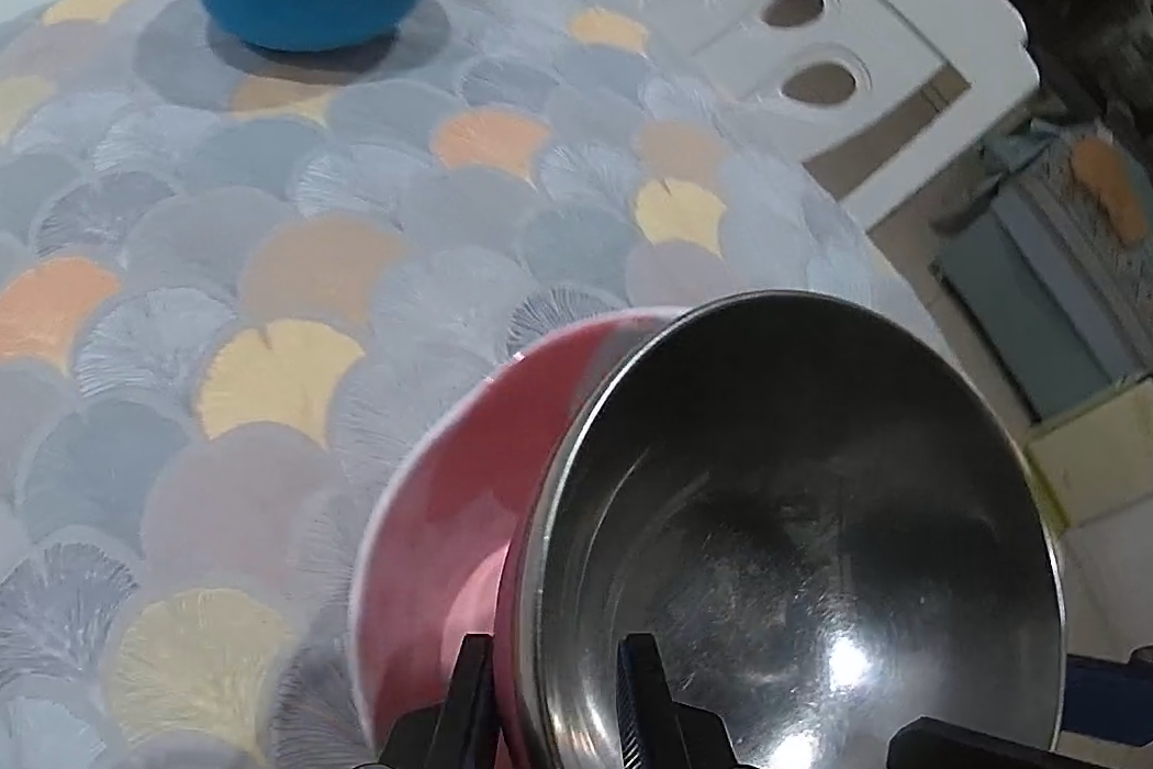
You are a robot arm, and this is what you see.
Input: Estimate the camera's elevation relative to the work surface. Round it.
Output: 19 centimetres
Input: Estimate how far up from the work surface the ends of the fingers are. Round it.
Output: 6 centimetres
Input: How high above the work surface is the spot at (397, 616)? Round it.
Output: 6 centimetres
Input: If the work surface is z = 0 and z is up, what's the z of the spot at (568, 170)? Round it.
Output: 0 centimetres
